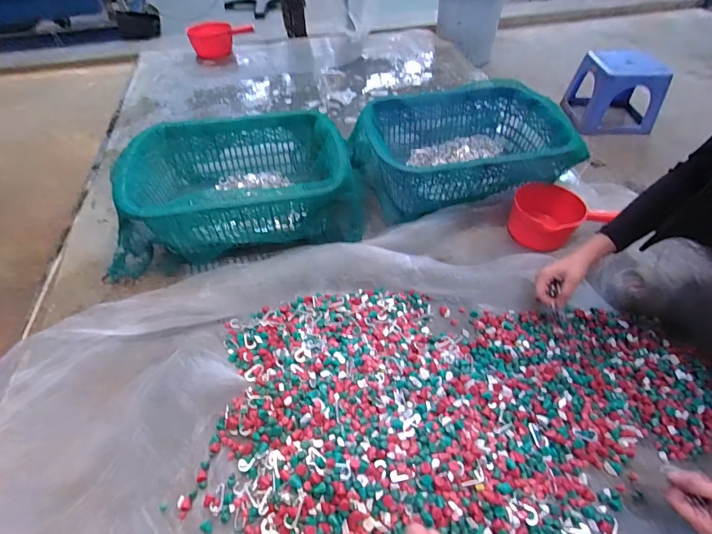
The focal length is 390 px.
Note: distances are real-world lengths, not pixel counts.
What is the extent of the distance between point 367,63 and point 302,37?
0.502 metres

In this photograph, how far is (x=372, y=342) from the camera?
69.1 cm

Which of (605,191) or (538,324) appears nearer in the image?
(538,324)

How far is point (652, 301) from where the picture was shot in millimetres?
719

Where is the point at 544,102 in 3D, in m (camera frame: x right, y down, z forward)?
(0.474, -0.412, 0.989)

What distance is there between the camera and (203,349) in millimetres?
690

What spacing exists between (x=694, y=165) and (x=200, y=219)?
0.861m

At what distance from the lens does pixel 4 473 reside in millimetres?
569

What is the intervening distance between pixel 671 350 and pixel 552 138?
1.789ft

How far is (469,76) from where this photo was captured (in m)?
1.525

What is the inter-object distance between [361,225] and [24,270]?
90.8 cm

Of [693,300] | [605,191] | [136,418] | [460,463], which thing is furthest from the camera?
[605,191]

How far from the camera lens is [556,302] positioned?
684mm

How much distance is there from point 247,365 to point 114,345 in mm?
235

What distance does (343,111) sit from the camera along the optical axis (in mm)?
1344

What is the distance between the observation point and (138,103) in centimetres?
141.6

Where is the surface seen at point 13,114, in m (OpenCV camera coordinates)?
(-1.575, -0.700, 1.808)

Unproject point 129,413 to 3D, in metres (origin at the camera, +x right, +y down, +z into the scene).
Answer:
(-0.355, 0.230, 0.615)

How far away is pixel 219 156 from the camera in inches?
39.79

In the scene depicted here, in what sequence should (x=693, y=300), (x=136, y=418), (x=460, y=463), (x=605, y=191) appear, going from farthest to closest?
(x=605, y=191) → (x=693, y=300) → (x=136, y=418) → (x=460, y=463)

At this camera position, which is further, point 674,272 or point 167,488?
point 674,272

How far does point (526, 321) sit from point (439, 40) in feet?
5.082

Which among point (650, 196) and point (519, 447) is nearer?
point (519, 447)
